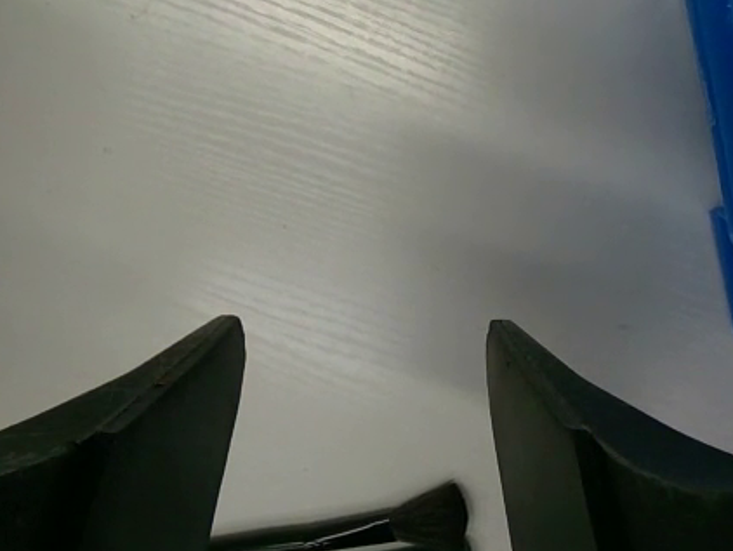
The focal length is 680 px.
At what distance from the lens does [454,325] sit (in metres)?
0.269

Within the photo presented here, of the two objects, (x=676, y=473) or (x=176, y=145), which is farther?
(x=176, y=145)

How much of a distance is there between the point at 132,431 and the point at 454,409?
20.4 centimetres

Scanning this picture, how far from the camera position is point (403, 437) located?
0.944 feet

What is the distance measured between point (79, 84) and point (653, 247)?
22.9 cm

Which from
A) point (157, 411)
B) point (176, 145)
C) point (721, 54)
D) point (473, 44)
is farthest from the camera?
point (176, 145)

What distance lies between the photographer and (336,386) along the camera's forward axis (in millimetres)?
287

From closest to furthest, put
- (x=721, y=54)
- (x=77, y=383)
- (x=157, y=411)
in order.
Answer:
(x=157, y=411)
(x=721, y=54)
(x=77, y=383)

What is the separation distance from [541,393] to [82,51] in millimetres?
237

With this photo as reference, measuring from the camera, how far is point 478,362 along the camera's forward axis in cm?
27.2

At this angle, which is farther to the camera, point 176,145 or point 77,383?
point 77,383

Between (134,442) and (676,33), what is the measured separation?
215mm

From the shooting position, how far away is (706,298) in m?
0.247

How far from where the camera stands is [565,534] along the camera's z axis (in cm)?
8.4

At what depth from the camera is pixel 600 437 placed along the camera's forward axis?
8.3 centimetres

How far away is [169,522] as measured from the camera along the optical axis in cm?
10.4

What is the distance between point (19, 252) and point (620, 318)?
9.83 inches

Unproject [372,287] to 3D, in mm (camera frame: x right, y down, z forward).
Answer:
(3, 5, 271)

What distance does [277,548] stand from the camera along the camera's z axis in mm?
308

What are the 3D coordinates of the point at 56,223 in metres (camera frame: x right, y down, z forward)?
(-0.130, -0.022, 0.288)

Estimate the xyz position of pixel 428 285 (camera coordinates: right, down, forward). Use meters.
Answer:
(0.024, 0.004, 0.266)

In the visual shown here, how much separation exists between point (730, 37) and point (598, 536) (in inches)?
5.85
